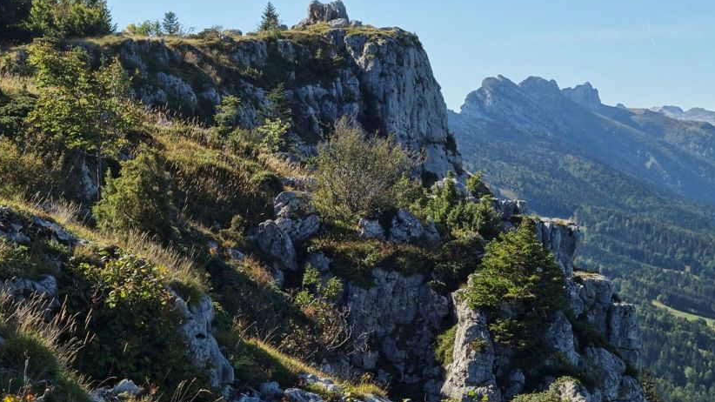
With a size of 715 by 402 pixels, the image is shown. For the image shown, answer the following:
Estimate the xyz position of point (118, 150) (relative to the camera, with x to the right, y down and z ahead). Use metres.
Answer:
(-8.84, -1.89, 22.59)

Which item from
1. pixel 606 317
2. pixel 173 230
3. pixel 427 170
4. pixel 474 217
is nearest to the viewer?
pixel 173 230

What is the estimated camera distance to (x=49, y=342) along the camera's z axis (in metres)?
7.83

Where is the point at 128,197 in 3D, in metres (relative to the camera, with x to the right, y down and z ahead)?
(-5.92, -0.10, 15.76)

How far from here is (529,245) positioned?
19.7m

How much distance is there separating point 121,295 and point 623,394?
17.4 metres

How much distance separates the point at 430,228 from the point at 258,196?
22.9 ft

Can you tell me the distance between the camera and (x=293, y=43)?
64.2 meters

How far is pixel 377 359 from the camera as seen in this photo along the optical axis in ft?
66.8

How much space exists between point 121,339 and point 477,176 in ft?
79.8

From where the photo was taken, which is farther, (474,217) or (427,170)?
(427,170)

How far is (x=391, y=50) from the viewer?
219 ft

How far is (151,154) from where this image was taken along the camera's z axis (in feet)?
61.9

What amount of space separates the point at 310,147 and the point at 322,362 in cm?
3339

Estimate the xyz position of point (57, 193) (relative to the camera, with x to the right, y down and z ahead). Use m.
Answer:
(-8.94, -0.22, 18.17)

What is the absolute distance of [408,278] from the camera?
2179 centimetres

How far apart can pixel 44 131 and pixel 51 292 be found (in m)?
12.2

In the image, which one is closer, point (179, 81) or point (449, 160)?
point (179, 81)

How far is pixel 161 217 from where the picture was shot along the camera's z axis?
1654 centimetres

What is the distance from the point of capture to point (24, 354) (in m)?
6.92

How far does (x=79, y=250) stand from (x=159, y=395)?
3.54 metres

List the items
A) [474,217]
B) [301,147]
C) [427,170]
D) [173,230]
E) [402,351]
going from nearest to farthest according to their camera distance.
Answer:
[173,230] → [402,351] → [474,217] → [301,147] → [427,170]
